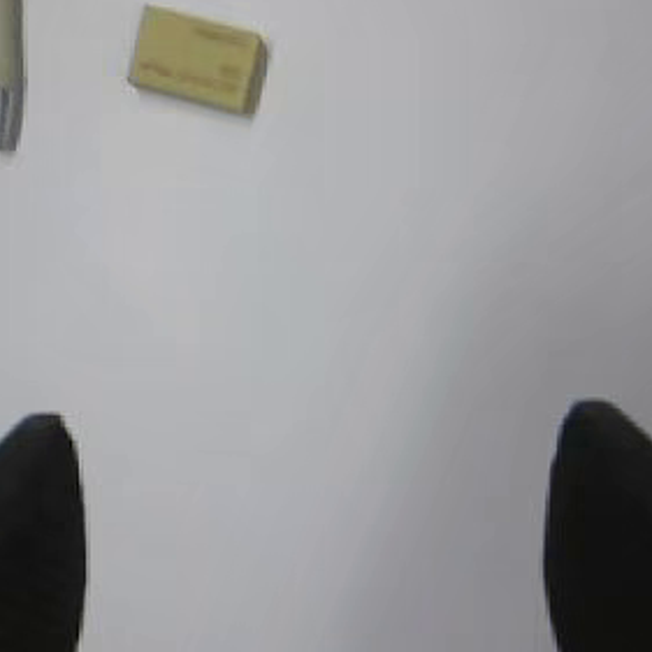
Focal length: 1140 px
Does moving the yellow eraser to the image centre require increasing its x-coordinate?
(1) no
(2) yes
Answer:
(2)
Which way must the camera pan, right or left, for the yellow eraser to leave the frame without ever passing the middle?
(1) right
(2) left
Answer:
(1)
